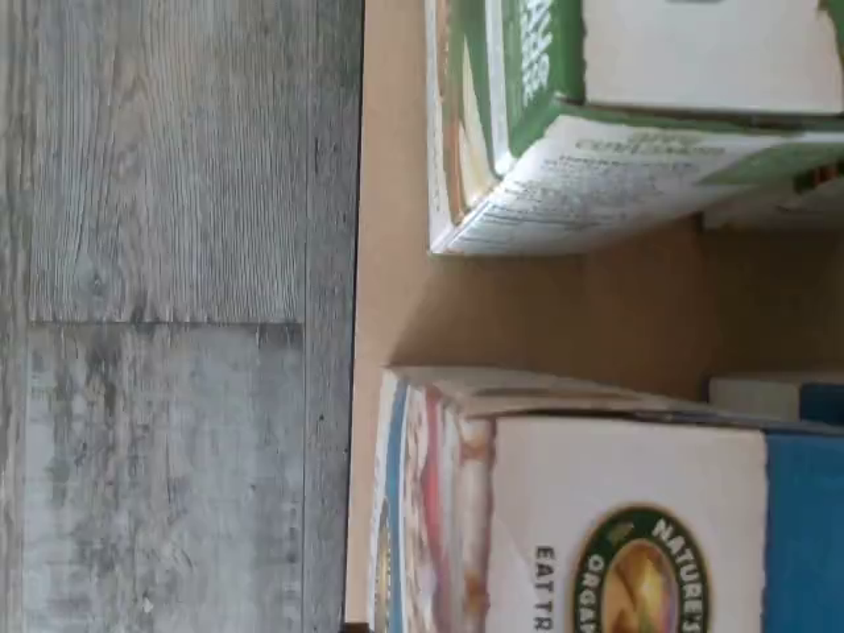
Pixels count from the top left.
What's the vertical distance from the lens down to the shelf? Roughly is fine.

approx. 32 cm

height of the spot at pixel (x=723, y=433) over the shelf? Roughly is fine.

approx. 20 cm

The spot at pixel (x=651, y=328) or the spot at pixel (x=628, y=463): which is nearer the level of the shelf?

the spot at pixel (x=651, y=328)

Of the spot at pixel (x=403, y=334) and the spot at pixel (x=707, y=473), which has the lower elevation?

the spot at pixel (x=403, y=334)

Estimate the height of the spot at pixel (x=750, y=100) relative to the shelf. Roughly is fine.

approx. 20 cm

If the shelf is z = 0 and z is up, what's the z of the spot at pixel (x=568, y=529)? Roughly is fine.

approx. 20 cm

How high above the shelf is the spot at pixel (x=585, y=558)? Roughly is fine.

approx. 20 cm

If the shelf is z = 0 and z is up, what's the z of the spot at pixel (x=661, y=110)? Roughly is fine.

approx. 20 cm

